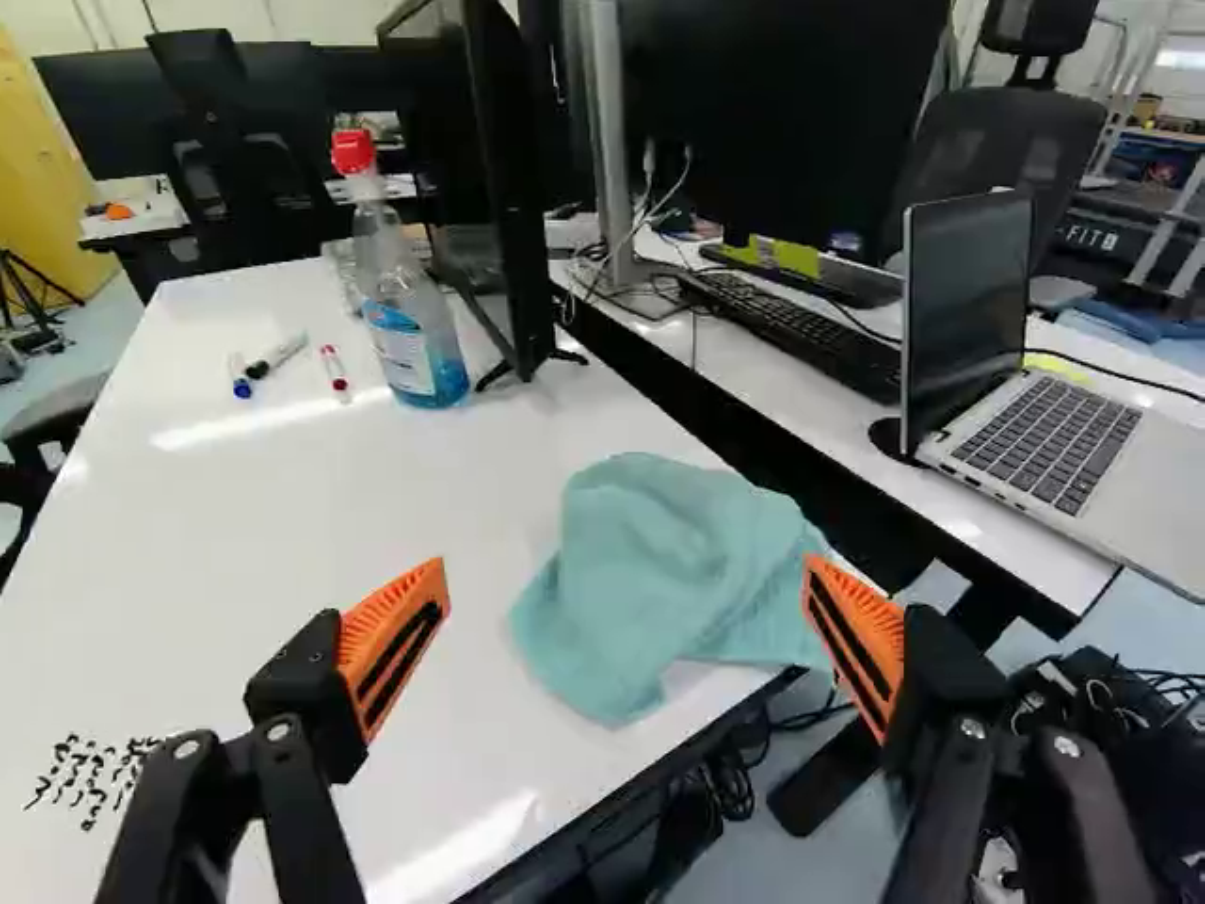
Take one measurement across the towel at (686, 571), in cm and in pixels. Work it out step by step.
True size ~ 23.0 cm
Opposite edges: (511, 620), (817, 535)
Size in pixels = sqrt((817 - 511)**2 + (620 - 535)**2) = 318 px
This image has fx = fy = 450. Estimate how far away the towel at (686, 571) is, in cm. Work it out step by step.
Depth = focal length * true size / size in pixels = 450 * 23.0 / 318 = 32.5 cm
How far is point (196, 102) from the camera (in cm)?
100.1
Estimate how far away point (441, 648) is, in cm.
30.3
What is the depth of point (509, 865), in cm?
21.8
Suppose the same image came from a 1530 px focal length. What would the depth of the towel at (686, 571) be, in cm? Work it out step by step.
Depth = focal length * true size / size in pixels = 1530 * 23.0 / 318 = 110.7 cm
